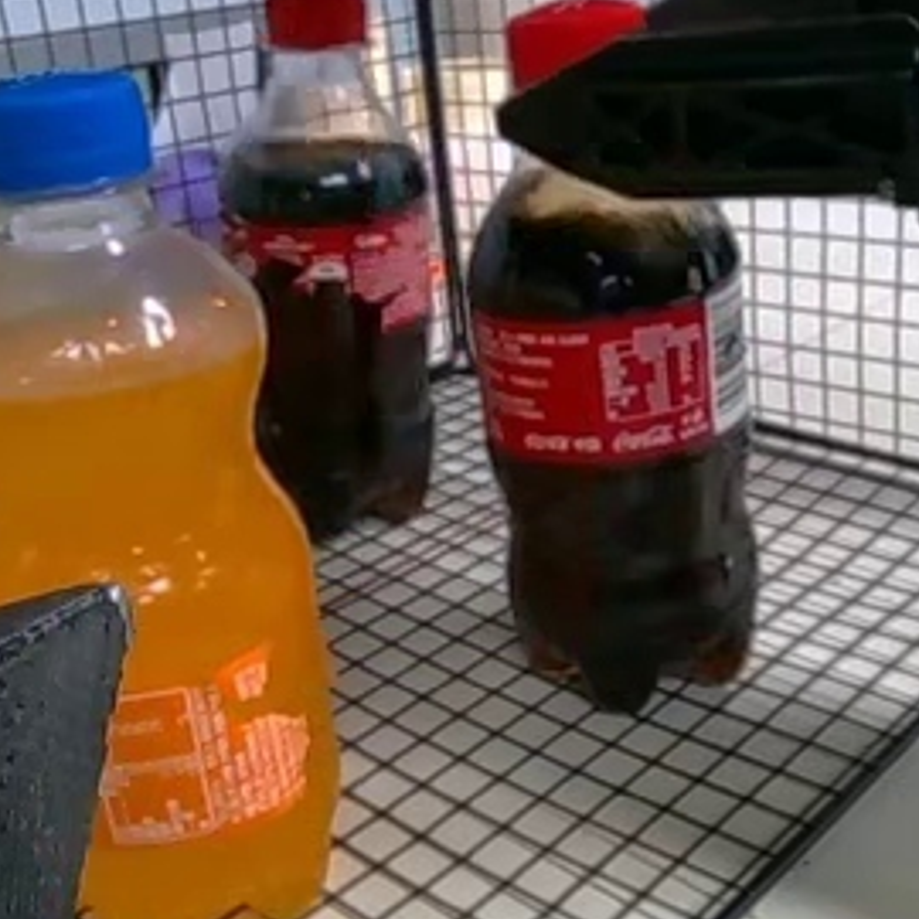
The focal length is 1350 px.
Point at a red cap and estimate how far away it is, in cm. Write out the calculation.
Position in the image: (563, 32)
Edge pixels: (512, 57), (624, 0)
Size in the image = √((624 - 512)² + (57 - 0)²) = 126 px
Physical size ≈ 2.4 cm
Distance from the camera = focal length · physical size / size in the image = 1350 · 2.4 / 126 = 25.7 cm
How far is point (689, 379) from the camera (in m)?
0.282
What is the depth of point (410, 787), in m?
0.301
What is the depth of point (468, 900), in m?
0.268
